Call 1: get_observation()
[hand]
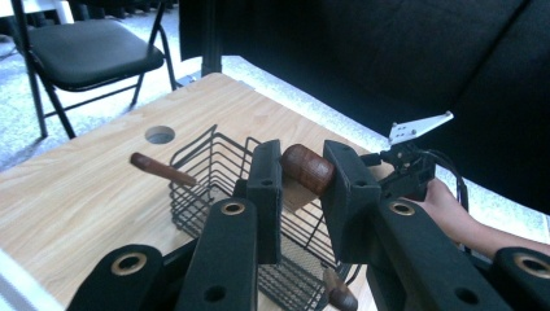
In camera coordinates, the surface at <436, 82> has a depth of 112 centimeters.
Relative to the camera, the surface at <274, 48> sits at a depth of 148 centimeters.
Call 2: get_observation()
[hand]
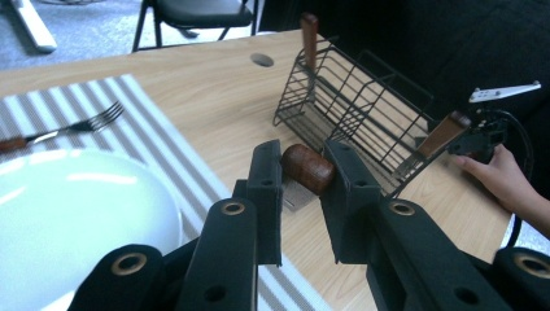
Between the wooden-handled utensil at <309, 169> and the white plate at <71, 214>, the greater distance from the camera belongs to the white plate.
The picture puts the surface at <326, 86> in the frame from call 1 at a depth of 142 centimeters.
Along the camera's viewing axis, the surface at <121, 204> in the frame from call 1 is 38 centimeters out.
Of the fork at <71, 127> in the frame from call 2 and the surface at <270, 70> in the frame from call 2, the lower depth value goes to the fork at <71, 127> in the frame from call 2.
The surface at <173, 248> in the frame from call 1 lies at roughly 36 centimeters from the camera.
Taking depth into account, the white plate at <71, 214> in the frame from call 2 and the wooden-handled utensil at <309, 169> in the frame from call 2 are 28 centimeters apart.
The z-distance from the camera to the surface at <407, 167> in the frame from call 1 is 42 centimeters.
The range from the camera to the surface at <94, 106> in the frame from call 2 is 37 centimeters.
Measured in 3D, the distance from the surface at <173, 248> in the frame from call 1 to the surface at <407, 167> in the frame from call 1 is 35 centimeters.
